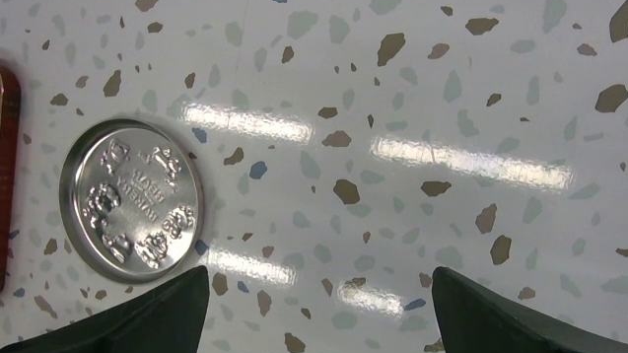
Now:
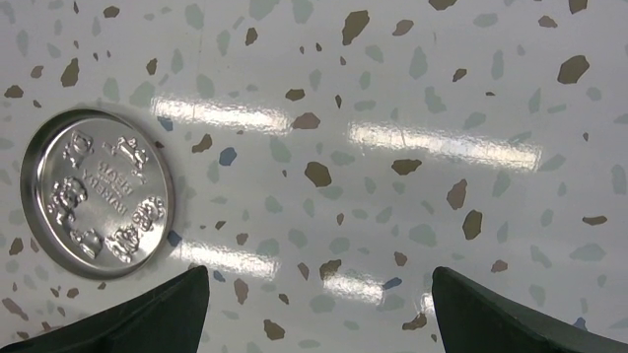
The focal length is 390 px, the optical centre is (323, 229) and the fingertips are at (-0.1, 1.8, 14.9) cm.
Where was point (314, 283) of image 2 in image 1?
[338, 299]
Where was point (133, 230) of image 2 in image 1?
[162, 237]
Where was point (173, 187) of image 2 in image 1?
[203, 197]
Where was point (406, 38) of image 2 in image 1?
[441, 62]
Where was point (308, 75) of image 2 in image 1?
[341, 94]
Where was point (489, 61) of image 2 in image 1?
[525, 87]
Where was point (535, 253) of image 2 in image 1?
[565, 283]
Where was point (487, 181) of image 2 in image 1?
[518, 207]
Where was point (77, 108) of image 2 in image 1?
[116, 118]
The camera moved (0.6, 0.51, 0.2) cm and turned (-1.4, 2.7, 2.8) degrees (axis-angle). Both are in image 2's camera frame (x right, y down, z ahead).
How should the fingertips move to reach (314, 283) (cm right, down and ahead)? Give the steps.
In image 1: (338, 299)
Lens distortion: small
Without the rotation = (338, 299) rotated by (1.4, -2.7, -2.8) degrees = (323, 289)
Disparity in x = 323 − 314 = 9 px, too small to triangulate
Depth by eye ≈ 29.4 cm
Right of the camera = (x − centre x) × depth / focal length = (314 − 323) × 29.4 / 390 = -0.7 cm
Down from the camera = (y − centre y) × depth / focal length = (283 − 229) × 29.4 / 390 = 4.1 cm
From the fingertips = (right, down, depth) − fingertips = (-0.7, 4.1, 29.4) − (-0.1, 1.8, 14.9) = (-0.6, 2.3, 14.5) cm
Between the fingers? no
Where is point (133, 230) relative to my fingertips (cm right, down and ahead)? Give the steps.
In image 1: (162, 237)
Lens distortion: small
Without the rotation = (162, 237) rotated by (1.4, -2.7, -2.8) degrees = (140, 236)
Disparity in x = 140 − 133 = 7 px, too small to triangulate
Depth by eye ≈ 31.6 cm
Right of the camera = (x − centre x) × depth / focal length = (133 − 323) × 31.6 / 390 = -15.4 cm
Down from the camera = (y − centre y) × depth / focal length = (230 − 229) × 31.6 / 390 = 0.1 cm
From the fingertips = (right, down, depth) − fingertips = (-15.4, 0.1, 31.6) − (-0.1, 1.8, 14.9) = (-15.3, -1.7, 16.7) cm
Between the fingers? no
